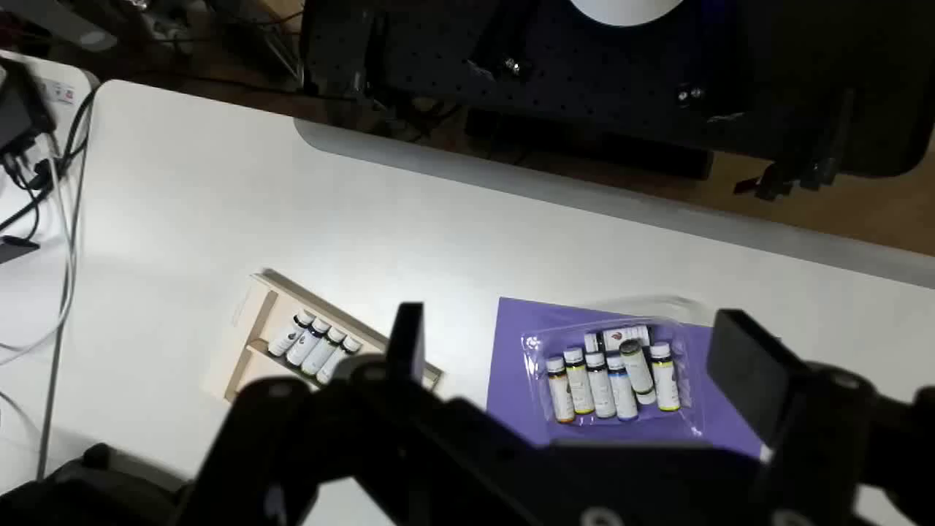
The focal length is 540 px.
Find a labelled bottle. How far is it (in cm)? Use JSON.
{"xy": [319, 326], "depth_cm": 69.7}
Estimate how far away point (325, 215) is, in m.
0.704
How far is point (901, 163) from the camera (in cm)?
56.4
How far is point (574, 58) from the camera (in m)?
0.622
